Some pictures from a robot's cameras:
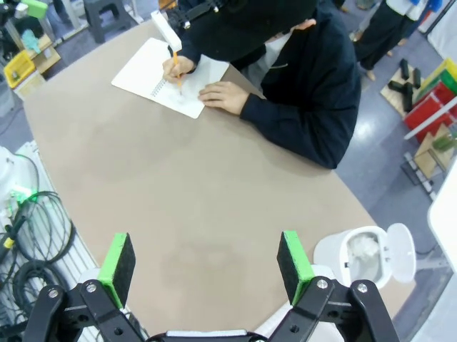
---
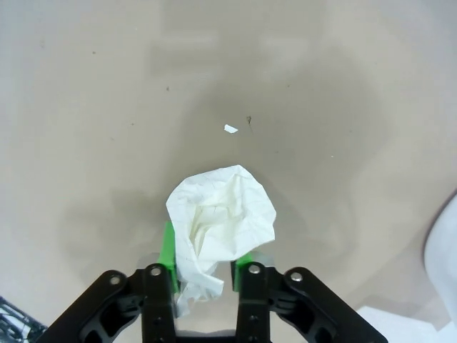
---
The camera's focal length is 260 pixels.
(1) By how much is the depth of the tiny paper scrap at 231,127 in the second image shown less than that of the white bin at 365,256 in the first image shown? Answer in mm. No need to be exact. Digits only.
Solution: 374
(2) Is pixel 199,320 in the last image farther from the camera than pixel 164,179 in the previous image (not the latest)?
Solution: No.
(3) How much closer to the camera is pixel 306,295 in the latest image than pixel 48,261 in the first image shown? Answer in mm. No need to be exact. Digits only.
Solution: 525
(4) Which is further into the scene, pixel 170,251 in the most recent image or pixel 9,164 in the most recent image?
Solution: pixel 9,164 in the most recent image
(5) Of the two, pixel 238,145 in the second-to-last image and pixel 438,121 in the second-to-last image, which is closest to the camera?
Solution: pixel 238,145 in the second-to-last image
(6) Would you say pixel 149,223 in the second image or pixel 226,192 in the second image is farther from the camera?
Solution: pixel 149,223 in the second image
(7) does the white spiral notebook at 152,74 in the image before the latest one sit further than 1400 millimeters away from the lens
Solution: No.
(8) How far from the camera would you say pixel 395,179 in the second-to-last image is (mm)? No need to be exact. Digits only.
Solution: 1667
